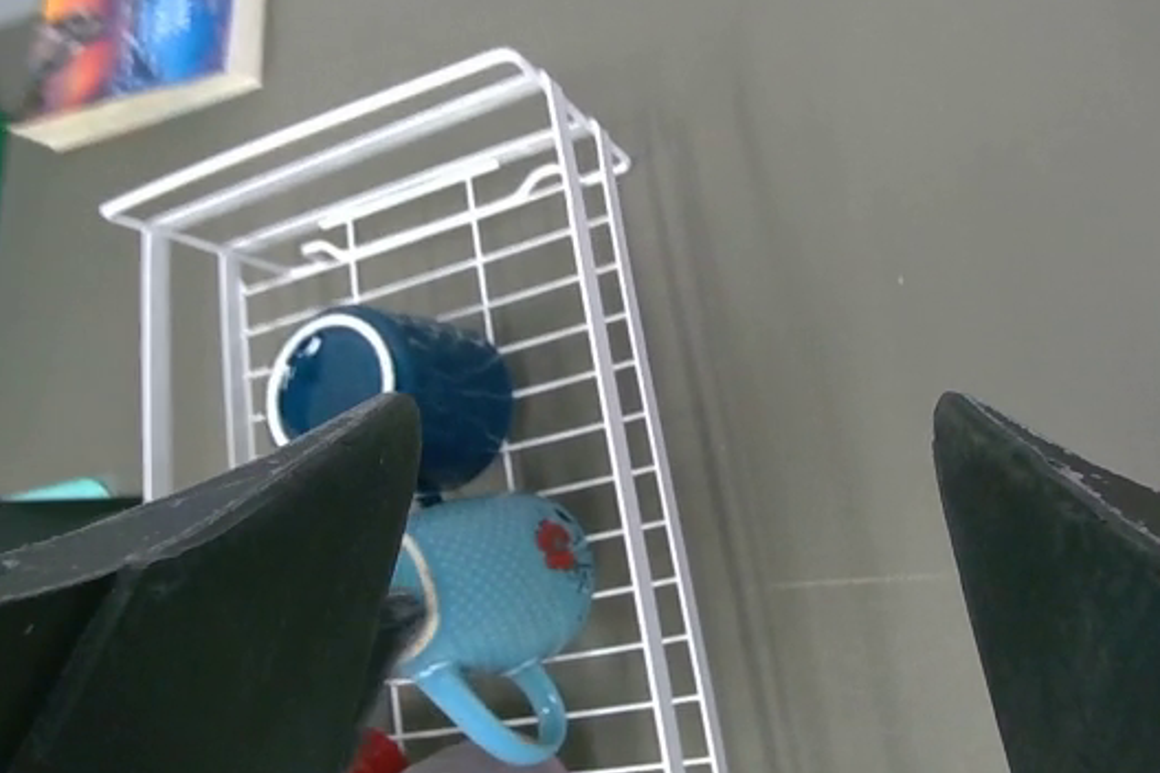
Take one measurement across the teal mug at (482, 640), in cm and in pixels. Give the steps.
True span ≈ 9.7 cm
Edge pixels: (464, 731), (511, 494)
Span in pixels = √((511 − 464)² + (731 − 494)²) = 242 px
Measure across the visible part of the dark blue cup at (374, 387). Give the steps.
True span ≈ 11.7 cm
Edge pixels: (277, 356), (507, 430)
Span in pixels = √((507 − 277)² + (430 − 356)²) = 242 px
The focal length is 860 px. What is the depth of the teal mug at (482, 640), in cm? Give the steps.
Depth = focal length × true span ÷ span in pixels = 860 × 9.7 ÷ 242 = 34.5 cm
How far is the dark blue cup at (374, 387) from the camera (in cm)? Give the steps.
Depth = focal length × true span ÷ span in pixels = 860 × 11.7 ÷ 242 = 41.6 cm
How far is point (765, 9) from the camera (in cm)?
50.0
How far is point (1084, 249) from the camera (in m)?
0.414
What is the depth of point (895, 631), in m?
0.406
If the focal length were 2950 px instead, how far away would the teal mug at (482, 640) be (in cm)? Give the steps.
Depth = focal length × true span ÷ span in pixels = 2950 × 9.7 ÷ 242 = 118.2 cm
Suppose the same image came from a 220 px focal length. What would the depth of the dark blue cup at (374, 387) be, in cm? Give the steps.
Depth = focal length × true span ÷ span in pixels = 220 × 11.7 ÷ 242 = 10.6 cm
